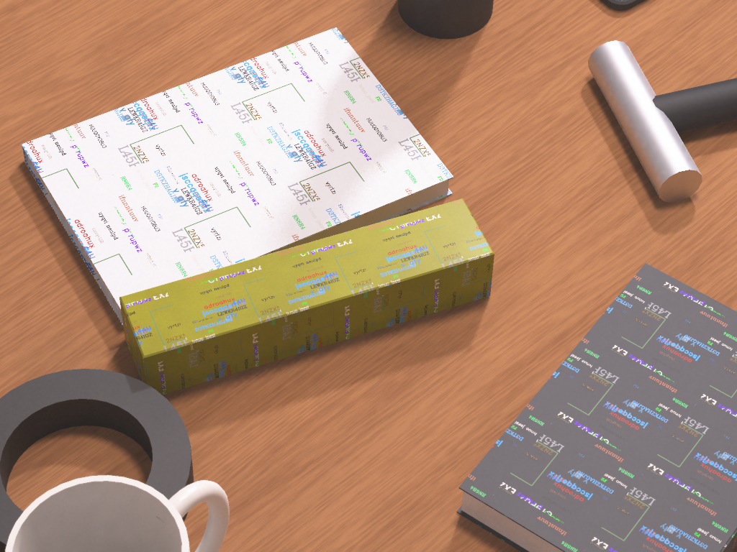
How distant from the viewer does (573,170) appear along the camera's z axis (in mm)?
1118

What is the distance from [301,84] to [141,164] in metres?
0.112

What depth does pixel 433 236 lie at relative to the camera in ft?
3.396

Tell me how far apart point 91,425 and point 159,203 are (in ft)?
0.478

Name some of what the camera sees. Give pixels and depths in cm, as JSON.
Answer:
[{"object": "book", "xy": [234, 167], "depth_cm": 109.6}]

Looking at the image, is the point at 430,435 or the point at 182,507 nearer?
the point at 182,507

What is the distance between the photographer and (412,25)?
119.1 cm

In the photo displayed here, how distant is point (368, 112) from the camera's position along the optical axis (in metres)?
1.125

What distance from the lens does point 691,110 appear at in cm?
112.0

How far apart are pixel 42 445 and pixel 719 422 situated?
348mm

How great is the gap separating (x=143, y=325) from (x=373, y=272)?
0.125 meters

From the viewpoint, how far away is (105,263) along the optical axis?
1.049 metres

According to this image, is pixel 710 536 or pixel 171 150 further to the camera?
pixel 171 150

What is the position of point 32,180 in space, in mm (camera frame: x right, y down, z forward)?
(-194, -55, 1108)

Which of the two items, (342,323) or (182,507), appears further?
(342,323)

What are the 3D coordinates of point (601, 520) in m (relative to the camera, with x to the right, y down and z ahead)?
(0.114, 0.120, 0.939)

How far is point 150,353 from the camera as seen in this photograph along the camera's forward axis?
0.982m

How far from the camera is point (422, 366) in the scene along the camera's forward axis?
102.6 centimetres
